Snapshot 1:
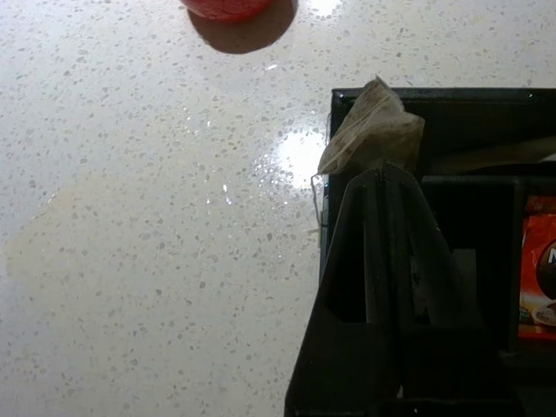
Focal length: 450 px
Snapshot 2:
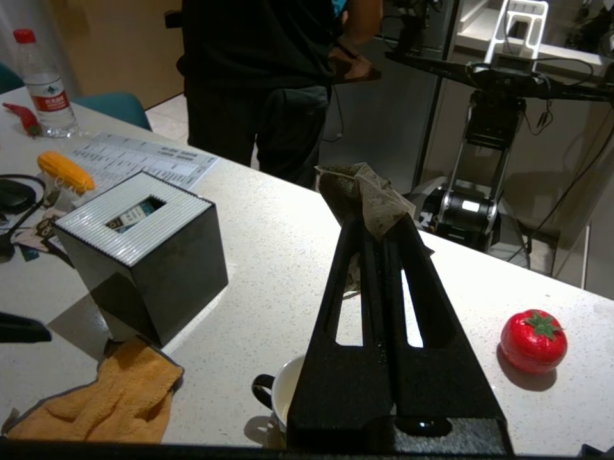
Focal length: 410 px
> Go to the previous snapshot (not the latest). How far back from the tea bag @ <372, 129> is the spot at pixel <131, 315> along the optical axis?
Depth-wise, the spot at pixel <131, 315> exceeds the tea bag @ <372, 129> by 11.6 cm.
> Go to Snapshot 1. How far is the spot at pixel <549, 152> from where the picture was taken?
Seen from the camera, the spot at pixel <549, 152> lies at a depth of 20.4 cm.
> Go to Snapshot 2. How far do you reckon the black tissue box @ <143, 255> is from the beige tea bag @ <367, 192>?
The straight-line distance between the black tissue box @ <143, 255> and the beige tea bag @ <367, 192> is 40.4 cm.
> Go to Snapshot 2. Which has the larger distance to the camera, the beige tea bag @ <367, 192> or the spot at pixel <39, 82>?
Looking at the beige tea bag @ <367, 192> and the spot at pixel <39, 82>, the one further back is the spot at pixel <39, 82>.
